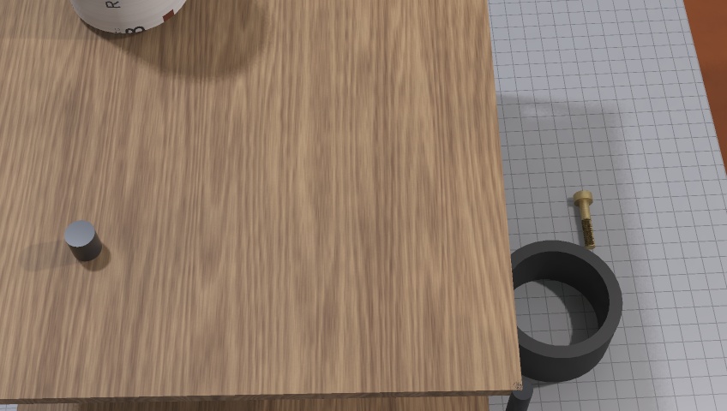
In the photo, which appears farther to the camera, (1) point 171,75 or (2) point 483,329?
(1) point 171,75

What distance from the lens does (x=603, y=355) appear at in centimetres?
80.3

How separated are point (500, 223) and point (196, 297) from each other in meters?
0.152

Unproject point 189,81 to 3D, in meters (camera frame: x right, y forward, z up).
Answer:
(-0.093, 0.574, 0.066)

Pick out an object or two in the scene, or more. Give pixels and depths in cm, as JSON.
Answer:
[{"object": "cap", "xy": [83, 241], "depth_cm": 50.9}]

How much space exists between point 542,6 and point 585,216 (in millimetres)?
228

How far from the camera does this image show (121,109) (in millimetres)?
566

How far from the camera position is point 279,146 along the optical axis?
21.75 inches

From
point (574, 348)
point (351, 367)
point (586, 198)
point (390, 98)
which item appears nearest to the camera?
point (351, 367)

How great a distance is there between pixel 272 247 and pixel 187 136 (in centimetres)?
8.1

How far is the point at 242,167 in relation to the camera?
54.7cm

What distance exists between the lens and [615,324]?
77.0cm

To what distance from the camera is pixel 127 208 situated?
0.536 metres

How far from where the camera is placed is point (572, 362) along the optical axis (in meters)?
0.767

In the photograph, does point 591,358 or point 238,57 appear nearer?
point 238,57

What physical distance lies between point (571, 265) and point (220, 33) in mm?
354

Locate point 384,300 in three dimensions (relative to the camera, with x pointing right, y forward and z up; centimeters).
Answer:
(1.0, 50.8, -4.5)

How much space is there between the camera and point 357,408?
633 millimetres
